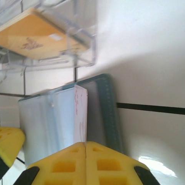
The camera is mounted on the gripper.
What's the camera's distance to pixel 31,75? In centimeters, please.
19.4 cm
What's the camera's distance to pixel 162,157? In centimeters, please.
10.0 cm
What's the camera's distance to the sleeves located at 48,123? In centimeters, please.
15.7 cm
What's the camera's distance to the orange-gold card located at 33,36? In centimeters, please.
12.0 cm
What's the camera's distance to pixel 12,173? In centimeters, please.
24.5 cm
